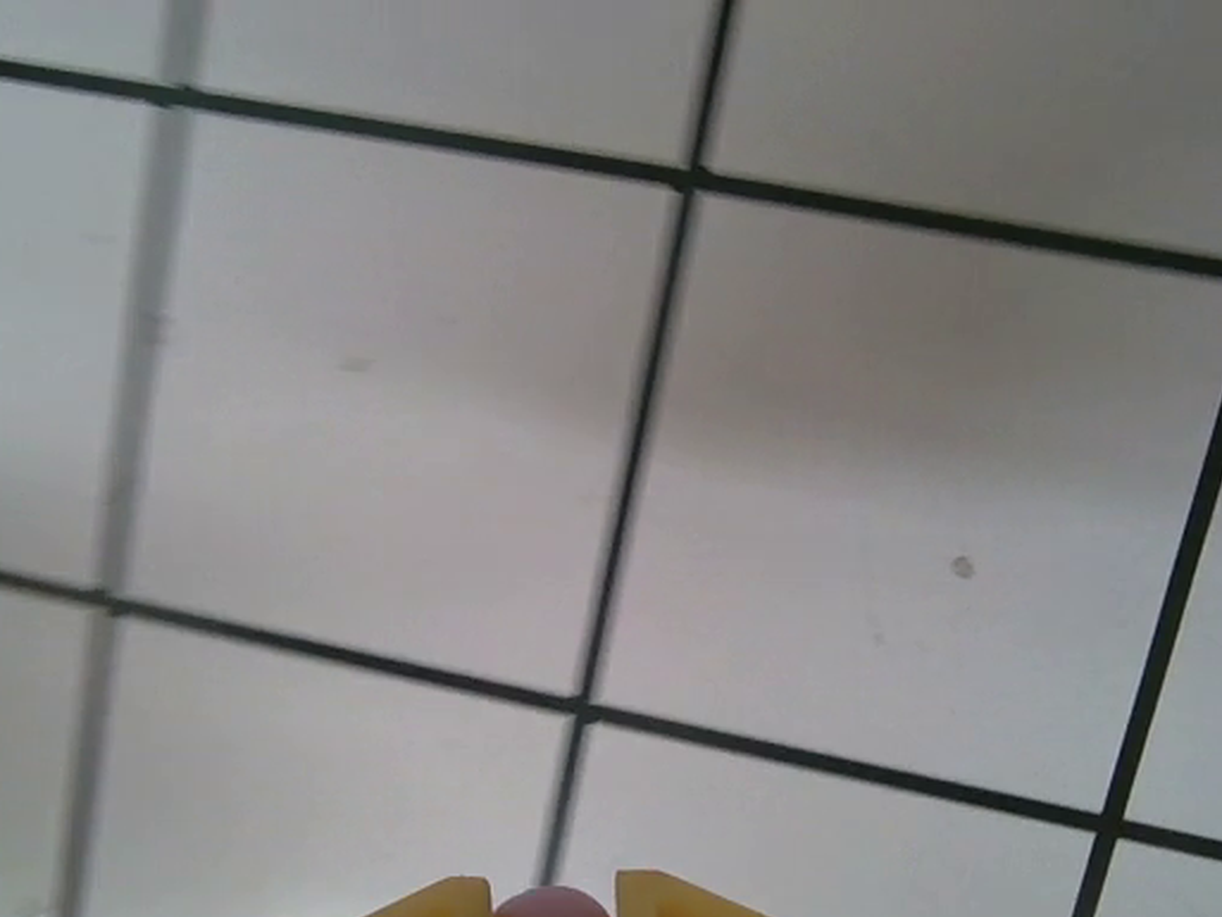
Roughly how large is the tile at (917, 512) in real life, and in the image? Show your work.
Physical size ≈ 9.5 cm
Endpoints: (863, 759), (976, 243)
Apparent size = √((976 - 863)² + (759 - 243)²) = 528 px
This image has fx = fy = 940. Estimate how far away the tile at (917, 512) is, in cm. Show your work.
Depth = focal length × physical size / apparent size = 940 × 9.5 / 528 = 16.9 cm
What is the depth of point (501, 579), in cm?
18.2
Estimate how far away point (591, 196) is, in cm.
17.1
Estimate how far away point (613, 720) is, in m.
0.182
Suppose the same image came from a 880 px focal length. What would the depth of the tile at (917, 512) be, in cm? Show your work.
Depth = focal length × physical size / apparent size = 880 × 9.5 / 528 = 15.8 cm
